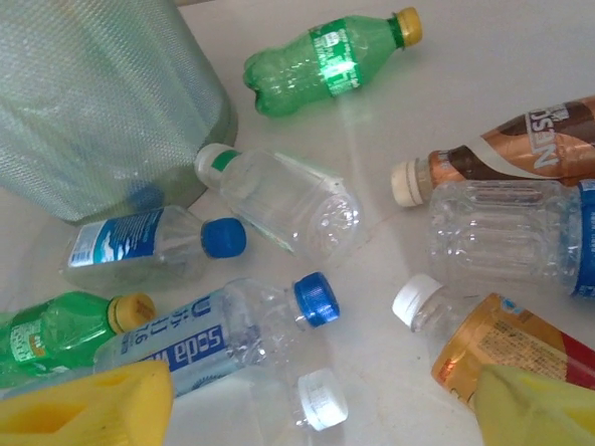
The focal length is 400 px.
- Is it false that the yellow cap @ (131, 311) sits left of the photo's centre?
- no
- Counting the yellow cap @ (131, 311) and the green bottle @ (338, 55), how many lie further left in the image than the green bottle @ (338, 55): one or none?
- one
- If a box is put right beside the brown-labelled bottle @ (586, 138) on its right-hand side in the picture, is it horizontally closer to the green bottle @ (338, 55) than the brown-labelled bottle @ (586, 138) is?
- no
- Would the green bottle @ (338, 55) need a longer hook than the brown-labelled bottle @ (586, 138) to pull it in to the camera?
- yes
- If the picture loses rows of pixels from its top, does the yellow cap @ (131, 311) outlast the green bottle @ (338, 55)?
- yes
